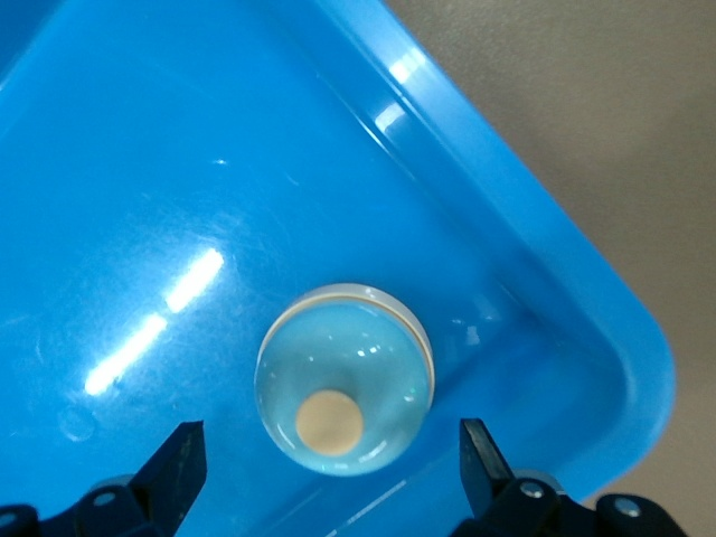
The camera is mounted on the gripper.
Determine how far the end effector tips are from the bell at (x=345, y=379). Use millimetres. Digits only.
46
